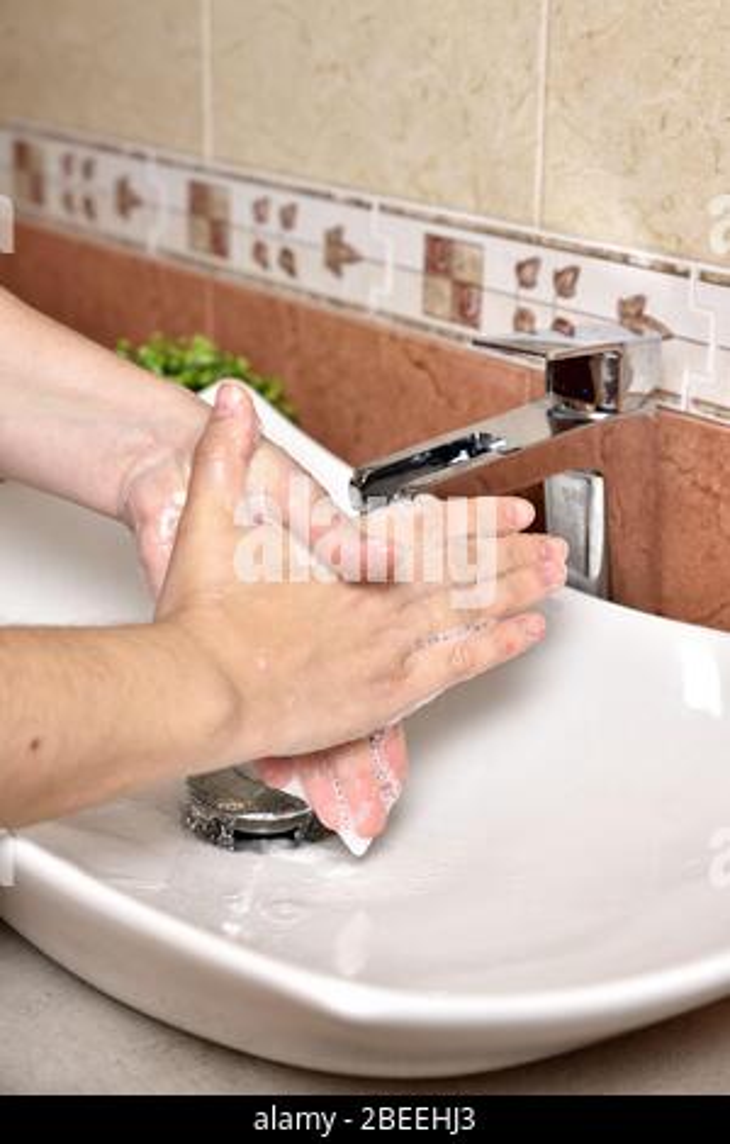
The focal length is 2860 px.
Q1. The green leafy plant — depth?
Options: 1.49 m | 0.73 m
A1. 1.49 m

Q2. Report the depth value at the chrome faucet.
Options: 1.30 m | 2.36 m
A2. 1.30 m

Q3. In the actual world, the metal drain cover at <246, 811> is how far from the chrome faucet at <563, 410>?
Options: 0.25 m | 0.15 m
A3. 0.25 m

